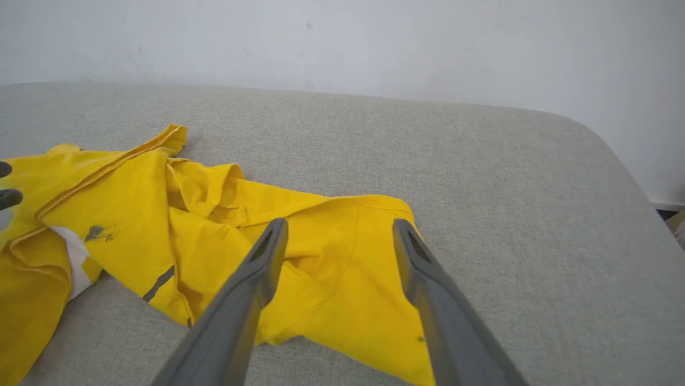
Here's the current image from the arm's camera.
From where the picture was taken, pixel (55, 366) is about 16.5 cm away.
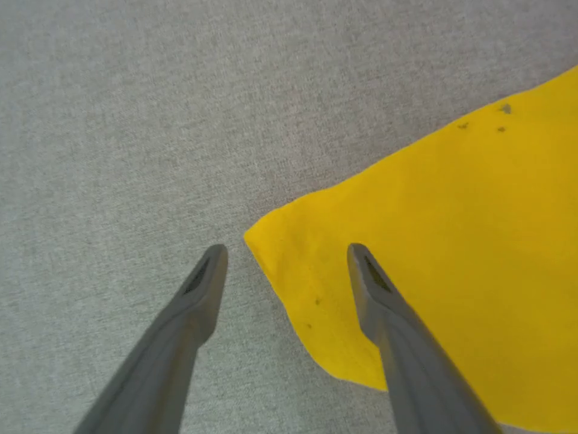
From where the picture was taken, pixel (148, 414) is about 5.1 cm away.
